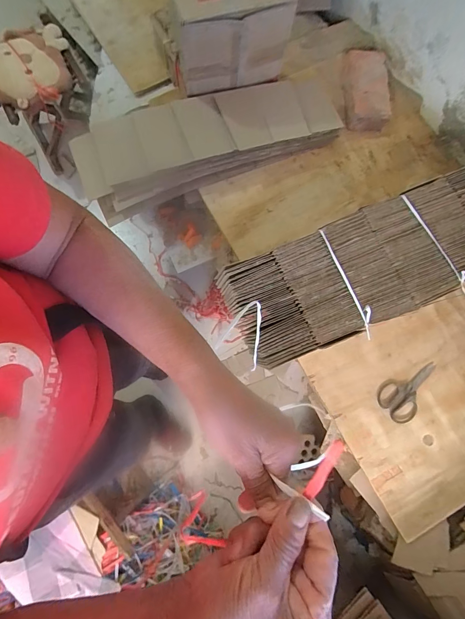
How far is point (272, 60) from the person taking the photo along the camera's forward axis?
0.881 metres

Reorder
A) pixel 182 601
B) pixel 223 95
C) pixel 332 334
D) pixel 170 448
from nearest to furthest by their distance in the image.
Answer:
pixel 182 601 → pixel 332 334 → pixel 223 95 → pixel 170 448

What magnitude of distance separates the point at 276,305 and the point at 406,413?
46.2 cm

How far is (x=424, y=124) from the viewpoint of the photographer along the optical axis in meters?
1.015

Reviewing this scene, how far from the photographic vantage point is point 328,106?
1.045m

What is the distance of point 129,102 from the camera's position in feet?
3.966

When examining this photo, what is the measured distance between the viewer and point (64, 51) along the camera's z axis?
3.707 feet

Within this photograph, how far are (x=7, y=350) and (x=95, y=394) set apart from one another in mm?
132

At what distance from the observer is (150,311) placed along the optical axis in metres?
0.280

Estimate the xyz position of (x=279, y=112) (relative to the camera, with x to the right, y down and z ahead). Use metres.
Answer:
(0.154, -0.655, 1.076)

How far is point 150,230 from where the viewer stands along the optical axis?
136.3 centimetres

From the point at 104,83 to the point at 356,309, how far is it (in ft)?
4.036

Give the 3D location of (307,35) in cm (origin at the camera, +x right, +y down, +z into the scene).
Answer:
(24.3, -88.4, 104.7)

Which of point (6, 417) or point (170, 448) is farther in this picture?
point (170, 448)

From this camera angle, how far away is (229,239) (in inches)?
37.71

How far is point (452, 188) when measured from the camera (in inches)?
30.15

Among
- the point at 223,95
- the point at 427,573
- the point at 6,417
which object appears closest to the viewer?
the point at 6,417

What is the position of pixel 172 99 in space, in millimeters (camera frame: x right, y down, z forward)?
(-176, -618, 957)

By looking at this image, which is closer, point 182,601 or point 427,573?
point 182,601

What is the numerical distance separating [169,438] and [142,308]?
3.198ft

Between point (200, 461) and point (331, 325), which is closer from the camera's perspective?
point (331, 325)

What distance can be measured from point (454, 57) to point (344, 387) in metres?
0.928

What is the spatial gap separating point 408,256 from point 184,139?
743 mm
